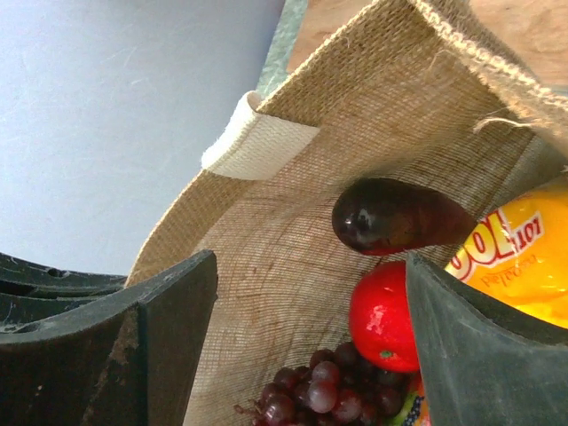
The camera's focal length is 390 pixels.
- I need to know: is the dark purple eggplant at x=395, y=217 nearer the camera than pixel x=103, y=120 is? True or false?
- True
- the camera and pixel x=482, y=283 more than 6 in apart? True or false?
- True
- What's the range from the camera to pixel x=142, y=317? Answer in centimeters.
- Roughly 9.2 cm
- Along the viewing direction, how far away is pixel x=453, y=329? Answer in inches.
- Roughly 3.5 in
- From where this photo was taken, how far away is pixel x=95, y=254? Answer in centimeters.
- Roughly 61.8 cm
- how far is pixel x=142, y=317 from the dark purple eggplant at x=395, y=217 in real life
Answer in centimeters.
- Roughly 15.4 cm
